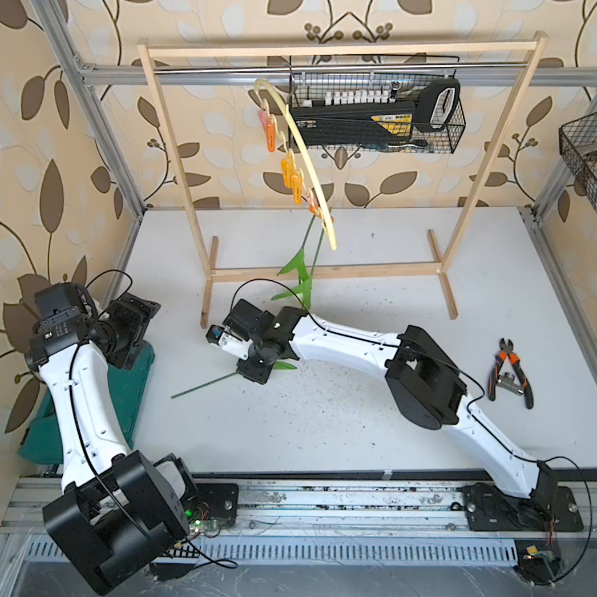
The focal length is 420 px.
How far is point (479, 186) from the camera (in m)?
0.84
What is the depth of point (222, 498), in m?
0.76
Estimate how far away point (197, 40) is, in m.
0.89
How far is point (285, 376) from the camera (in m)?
0.91
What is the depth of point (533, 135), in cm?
106.9
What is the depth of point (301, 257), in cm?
91.0
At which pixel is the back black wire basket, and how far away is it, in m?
(372, 104), 0.851 m
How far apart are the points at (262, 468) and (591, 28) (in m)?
1.11
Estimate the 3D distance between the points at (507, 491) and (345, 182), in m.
0.81
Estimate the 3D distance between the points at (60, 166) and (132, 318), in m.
0.43
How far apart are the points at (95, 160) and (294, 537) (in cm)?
96.2
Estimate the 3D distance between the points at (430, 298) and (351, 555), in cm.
56.0
